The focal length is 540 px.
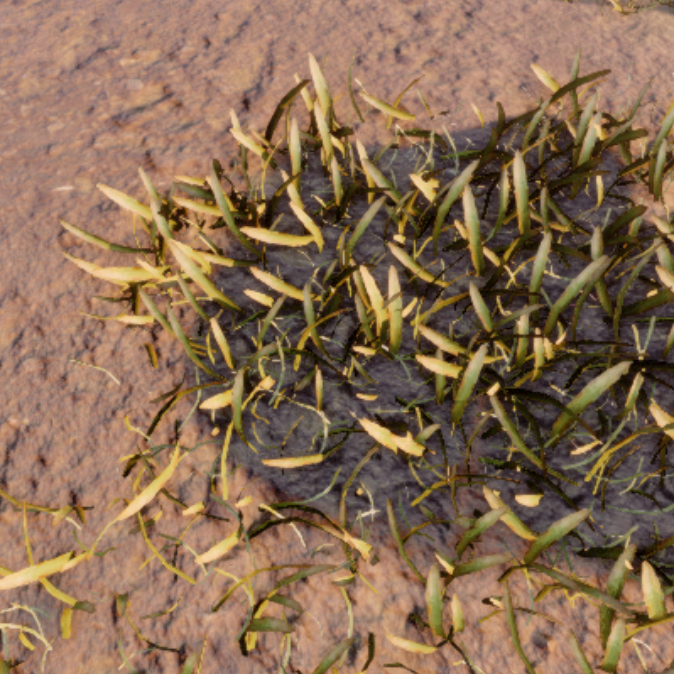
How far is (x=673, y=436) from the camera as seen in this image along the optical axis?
333cm

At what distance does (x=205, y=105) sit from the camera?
17.6ft

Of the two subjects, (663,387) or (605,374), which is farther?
(663,387)

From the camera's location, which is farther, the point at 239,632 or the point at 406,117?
the point at 406,117

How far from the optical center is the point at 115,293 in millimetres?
4057

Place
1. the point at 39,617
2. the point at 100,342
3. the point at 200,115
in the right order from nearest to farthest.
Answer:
the point at 39,617, the point at 100,342, the point at 200,115

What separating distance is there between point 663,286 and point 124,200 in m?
4.03

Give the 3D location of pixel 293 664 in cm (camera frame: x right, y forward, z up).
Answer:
(-26, 291, -174)

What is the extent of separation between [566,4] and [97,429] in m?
6.86

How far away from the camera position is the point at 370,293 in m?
3.33

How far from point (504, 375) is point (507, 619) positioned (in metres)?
1.57

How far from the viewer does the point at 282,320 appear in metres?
4.06

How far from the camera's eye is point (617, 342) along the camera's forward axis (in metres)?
3.85

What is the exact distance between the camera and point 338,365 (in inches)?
153

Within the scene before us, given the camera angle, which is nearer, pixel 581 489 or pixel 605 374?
pixel 605 374

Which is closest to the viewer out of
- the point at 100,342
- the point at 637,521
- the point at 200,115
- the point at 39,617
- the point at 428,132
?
the point at 39,617

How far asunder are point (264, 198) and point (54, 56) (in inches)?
138

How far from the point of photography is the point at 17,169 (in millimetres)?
4711

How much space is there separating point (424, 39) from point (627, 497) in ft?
16.6

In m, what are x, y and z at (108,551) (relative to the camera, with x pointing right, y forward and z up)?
(-1.38, 3.11, -1.28)

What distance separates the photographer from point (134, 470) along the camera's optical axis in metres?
3.36

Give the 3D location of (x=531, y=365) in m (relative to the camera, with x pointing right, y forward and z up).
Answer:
(1.31, 4.02, -0.19)

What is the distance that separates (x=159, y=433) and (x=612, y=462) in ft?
9.47
